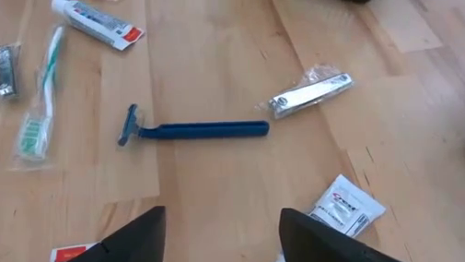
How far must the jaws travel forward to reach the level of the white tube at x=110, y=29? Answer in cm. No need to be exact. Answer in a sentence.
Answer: The forward offset of the white tube at x=110, y=29 from the gripper's fingertips along the gripper's axis is 23 centimeters.
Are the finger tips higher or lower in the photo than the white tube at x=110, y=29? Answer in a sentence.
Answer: The finger tips are lower in the photo.
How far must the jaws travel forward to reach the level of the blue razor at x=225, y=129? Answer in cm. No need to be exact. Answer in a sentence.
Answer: The forward offset of the blue razor at x=225, y=129 from the gripper's fingertips along the gripper's axis is 13 centimeters.
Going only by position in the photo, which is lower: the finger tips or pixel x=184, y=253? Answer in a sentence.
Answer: In the photo, pixel x=184, y=253 appears lower than the finger tips.
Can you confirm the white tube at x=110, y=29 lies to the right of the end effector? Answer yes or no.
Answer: No
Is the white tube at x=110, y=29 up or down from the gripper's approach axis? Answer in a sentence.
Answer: In the end effector's frame, pointing straight at the white tube at x=110, y=29 requires the gripper to move up.
